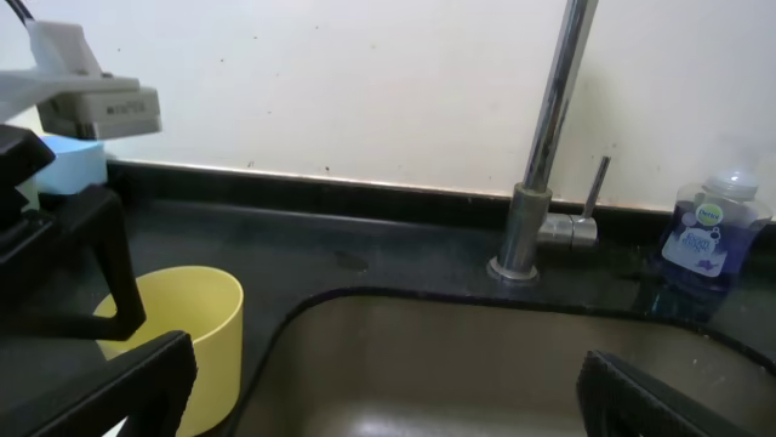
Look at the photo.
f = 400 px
the faucet at x=546, y=159 left or right of hand = right
left/right shift for the yellow cup at x=216, y=364 (millimetres) = left by 96
gripper advance to level with the faucet at x=546, y=159 (millimetres) = 289
Image-frame vertical shift to point the jaws at the yellow cup at x=216, y=364 = down
TCP to the yellow cup at x=216, y=364 along tool axis (millimetres) = 84
